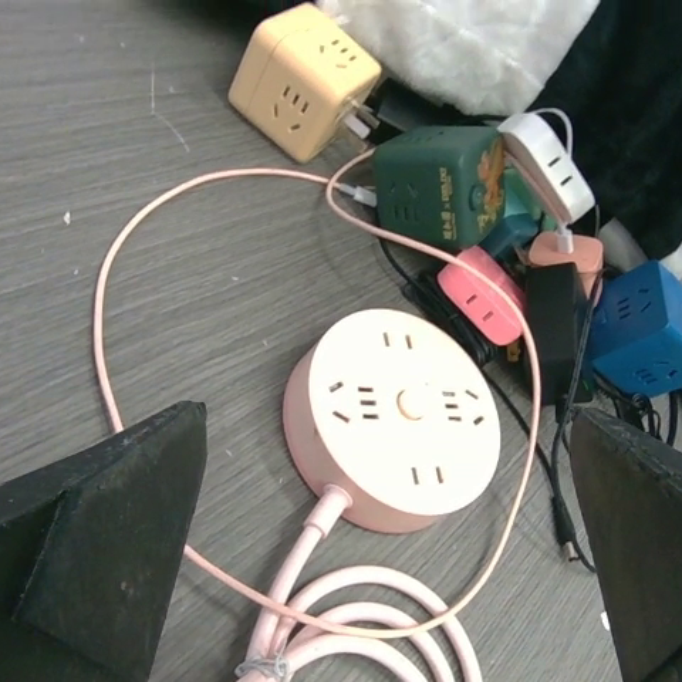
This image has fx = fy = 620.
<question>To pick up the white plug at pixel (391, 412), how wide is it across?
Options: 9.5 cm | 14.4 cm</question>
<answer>9.5 cm</answer>
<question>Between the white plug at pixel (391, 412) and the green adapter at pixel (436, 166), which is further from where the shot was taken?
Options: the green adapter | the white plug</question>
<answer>the green adapter</answer>
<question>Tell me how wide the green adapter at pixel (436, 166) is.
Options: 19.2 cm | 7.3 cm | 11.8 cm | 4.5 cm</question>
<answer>7.3 cm</answer>
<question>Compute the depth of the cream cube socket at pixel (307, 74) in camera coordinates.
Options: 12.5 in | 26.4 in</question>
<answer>12.5 in</answer>
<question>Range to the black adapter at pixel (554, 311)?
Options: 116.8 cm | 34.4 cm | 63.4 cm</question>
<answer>34.4 cm</answer>
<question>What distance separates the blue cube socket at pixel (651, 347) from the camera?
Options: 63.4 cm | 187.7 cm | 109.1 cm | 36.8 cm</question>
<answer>36.8 cm</answer>
